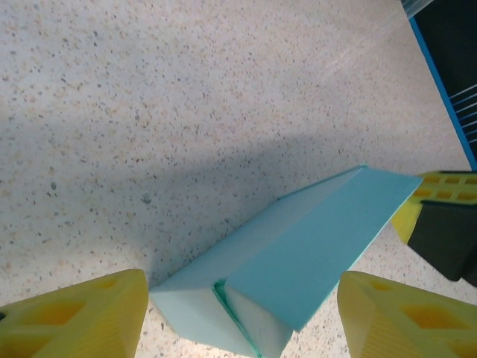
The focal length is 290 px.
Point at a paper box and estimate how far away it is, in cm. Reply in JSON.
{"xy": [254, 290], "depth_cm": 12.4}
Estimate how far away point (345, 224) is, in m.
0.161
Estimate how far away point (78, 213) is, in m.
0.202
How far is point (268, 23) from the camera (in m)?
0.386
